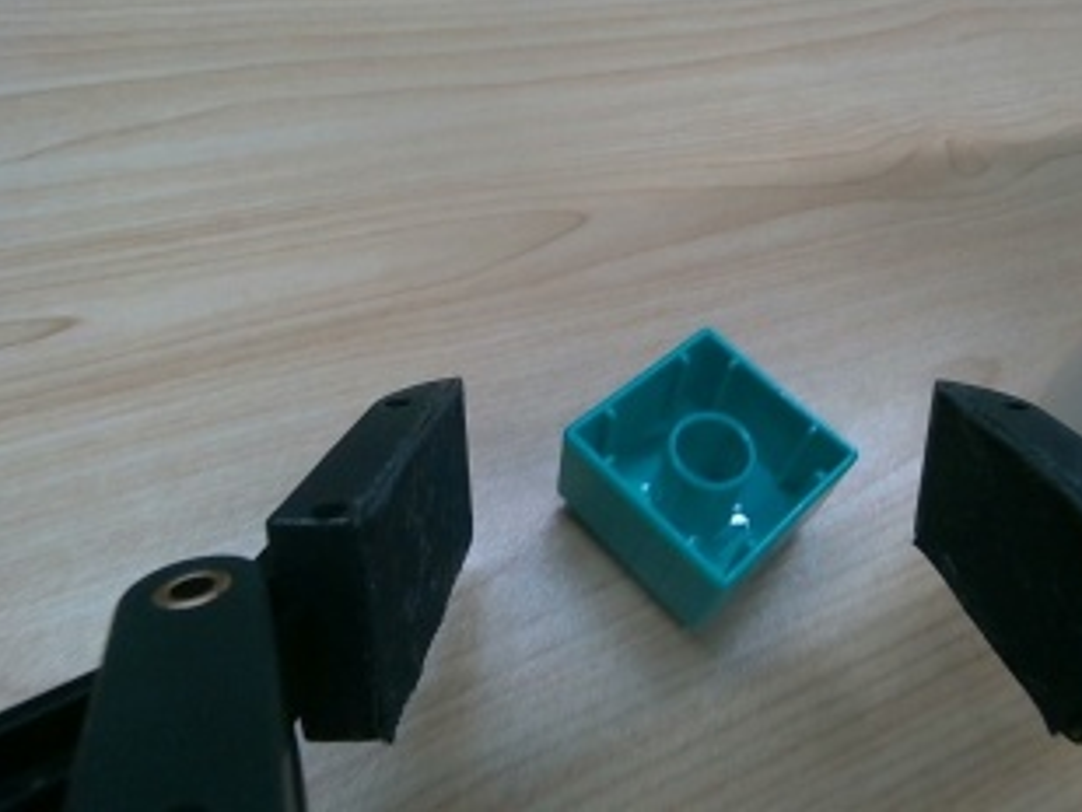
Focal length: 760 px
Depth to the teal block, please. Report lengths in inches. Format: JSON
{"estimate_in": 4.4}

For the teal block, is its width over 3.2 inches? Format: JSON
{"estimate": false}

